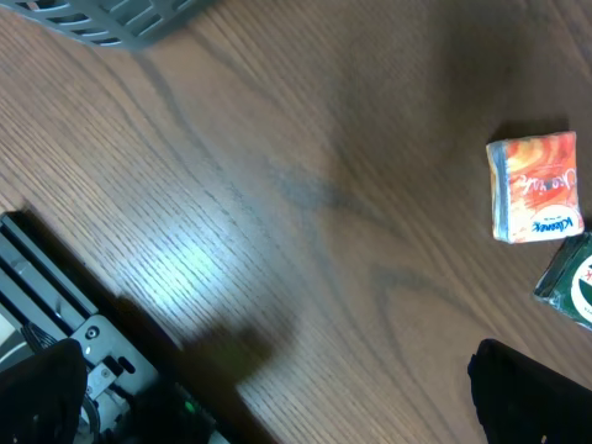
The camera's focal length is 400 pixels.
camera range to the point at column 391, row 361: 32 cm
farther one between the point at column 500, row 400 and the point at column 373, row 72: the point at column 373, row 72
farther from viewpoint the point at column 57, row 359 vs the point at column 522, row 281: the point at column 522, row 281
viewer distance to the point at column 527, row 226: 29 cm
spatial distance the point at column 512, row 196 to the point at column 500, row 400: 23 cm
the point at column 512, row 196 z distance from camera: 28 cm
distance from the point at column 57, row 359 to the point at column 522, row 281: 33 cm
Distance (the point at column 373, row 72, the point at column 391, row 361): 23 cm
